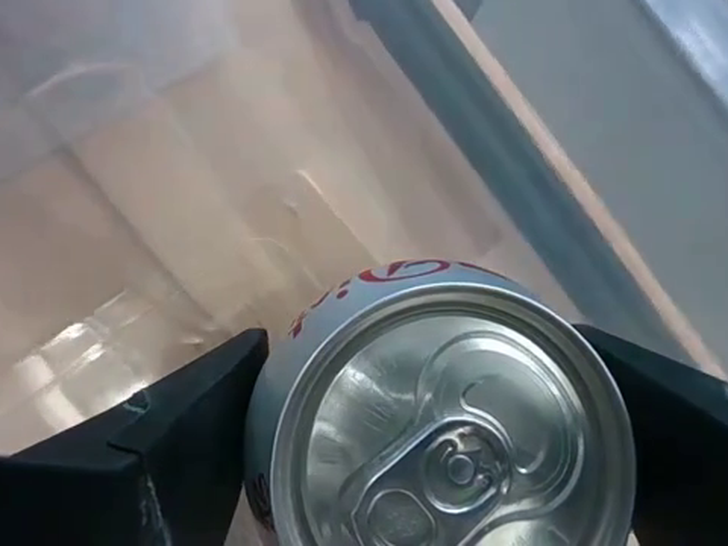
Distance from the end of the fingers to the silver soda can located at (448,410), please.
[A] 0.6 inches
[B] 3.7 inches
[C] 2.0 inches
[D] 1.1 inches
D
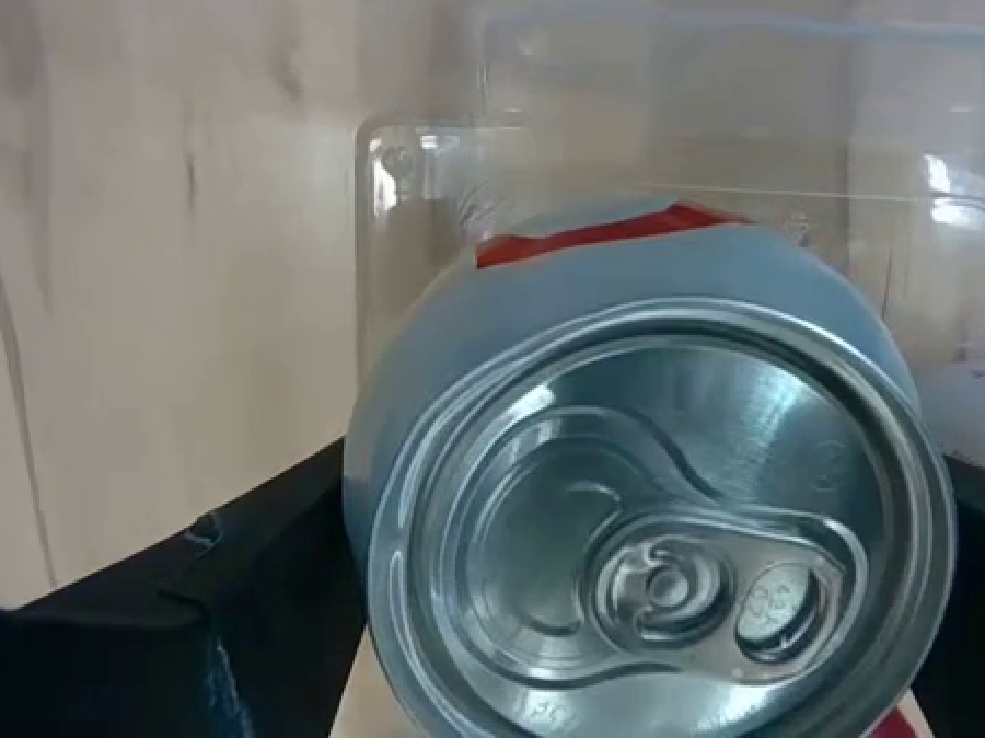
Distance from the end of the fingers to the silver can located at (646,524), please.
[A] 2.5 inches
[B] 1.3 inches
B
